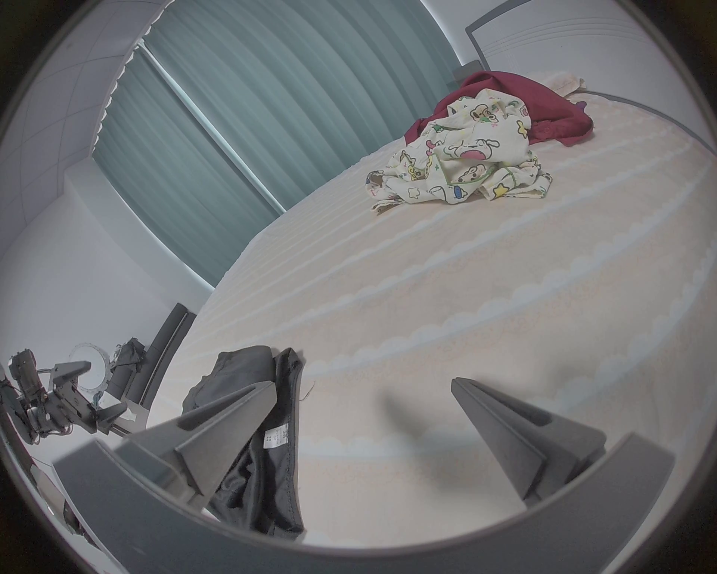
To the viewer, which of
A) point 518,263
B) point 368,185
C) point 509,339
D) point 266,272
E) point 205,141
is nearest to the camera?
point 509,339

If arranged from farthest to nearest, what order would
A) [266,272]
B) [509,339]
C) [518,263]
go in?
[266,272]
[518,263]
[509,339]

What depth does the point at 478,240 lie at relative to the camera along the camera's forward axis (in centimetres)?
17.6

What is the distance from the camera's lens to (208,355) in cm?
40.5

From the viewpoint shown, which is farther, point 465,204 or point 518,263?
point 465,204

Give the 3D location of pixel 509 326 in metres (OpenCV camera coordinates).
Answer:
(0.107, 0.028, 0.115)

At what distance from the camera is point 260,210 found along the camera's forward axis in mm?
1554

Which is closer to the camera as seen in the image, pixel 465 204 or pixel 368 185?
pixel 465 204

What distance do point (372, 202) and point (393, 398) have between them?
0.390 metres

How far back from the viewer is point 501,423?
48 mm

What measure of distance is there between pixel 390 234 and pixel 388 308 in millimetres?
134

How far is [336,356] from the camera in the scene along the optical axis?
18.9 cm

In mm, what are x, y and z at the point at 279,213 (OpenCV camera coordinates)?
(-699, -647, 1577)

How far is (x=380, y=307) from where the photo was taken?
0.198 meters

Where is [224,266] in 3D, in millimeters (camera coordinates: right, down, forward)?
(-1567, -242, 1989)

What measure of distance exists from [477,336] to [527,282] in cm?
6.1

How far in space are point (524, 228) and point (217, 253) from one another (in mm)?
2449

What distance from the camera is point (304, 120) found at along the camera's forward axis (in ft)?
3.550

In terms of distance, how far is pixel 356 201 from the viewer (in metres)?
0.486

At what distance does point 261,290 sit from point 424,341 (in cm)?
42.3

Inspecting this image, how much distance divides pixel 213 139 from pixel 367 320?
74.85 inches

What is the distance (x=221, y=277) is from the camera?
6.870 feet

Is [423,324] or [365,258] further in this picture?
[365,258]
